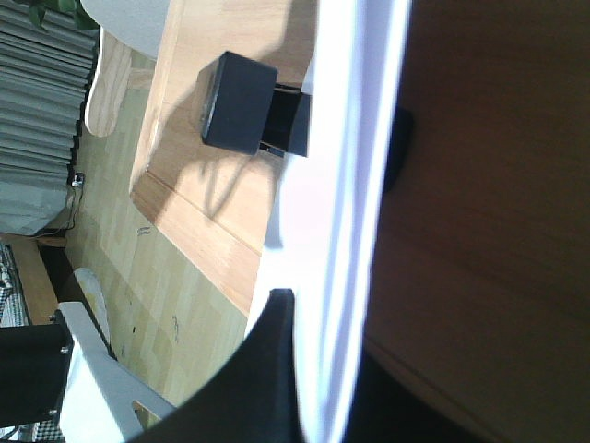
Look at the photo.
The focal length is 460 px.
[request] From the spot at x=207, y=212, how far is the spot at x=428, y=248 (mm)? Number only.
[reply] 182
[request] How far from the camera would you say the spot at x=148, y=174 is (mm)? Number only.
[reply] 412
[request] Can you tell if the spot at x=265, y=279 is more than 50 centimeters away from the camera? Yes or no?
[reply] no
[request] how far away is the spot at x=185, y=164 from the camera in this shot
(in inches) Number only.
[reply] 14.0
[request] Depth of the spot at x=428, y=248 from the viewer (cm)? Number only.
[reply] 17.3
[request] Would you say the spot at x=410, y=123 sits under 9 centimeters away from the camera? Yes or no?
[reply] no
